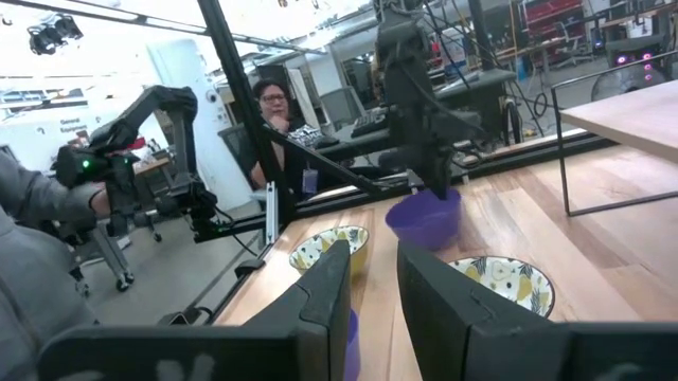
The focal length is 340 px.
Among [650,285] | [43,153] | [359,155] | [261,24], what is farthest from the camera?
[261,24]

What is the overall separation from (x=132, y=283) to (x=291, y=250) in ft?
10.460

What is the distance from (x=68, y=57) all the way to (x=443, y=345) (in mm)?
4560

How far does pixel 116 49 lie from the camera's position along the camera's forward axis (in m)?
3.539

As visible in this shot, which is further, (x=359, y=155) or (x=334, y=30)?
(x=334, y=30)

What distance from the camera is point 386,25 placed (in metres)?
0.506

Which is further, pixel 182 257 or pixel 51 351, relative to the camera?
pixel 182 257

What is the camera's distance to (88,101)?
3.573 meters

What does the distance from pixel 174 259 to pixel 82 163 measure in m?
3.142

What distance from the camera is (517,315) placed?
60 millimetres

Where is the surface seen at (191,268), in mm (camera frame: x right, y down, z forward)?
(-1323, 676, 3053)

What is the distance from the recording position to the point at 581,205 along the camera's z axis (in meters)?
0.486

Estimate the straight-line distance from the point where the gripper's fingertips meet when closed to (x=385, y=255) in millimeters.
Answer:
435

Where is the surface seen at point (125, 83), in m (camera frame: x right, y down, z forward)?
(-2.278, -1.164, 3.627)

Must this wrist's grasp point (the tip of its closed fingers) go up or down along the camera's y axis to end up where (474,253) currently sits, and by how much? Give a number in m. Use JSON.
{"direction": "down", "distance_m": 0.064}

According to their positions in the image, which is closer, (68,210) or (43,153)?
(68,210)

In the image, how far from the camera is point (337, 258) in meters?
0.090

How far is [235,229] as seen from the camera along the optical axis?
86.5cm

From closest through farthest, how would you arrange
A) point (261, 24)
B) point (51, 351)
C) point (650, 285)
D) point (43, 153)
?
point (51, 351) < point (650, 285) < point (43, 153) < point (261, 24)

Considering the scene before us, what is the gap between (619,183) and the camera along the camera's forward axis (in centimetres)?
51.1

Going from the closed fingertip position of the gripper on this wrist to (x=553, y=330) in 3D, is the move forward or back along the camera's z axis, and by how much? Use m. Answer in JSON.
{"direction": "back", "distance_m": 0.070}

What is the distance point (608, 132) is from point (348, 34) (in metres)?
4.474

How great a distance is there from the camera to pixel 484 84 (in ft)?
3.708

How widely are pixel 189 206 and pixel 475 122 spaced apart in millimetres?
698

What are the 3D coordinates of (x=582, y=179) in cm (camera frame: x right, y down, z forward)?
(39.8, -2.2, 56.0)

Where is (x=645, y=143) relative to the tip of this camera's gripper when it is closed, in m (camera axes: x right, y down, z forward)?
(0.230, -0.057, 0.159)

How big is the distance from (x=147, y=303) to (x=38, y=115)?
231.1 centimetres
